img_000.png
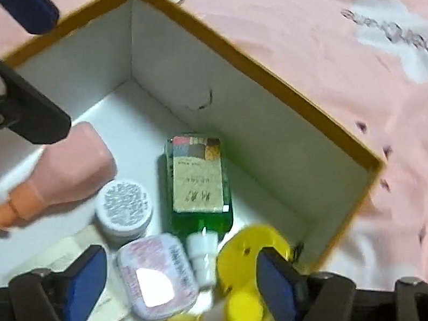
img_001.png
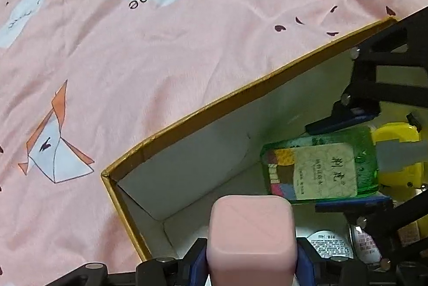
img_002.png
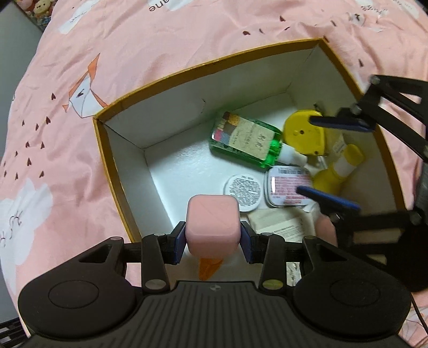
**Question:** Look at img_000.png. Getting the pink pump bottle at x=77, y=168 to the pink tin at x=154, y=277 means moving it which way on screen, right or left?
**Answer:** Right.

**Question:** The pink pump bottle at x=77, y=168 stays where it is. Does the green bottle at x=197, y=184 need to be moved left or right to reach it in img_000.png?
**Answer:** Left.

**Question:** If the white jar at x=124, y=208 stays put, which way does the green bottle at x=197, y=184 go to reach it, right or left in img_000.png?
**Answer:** Left.

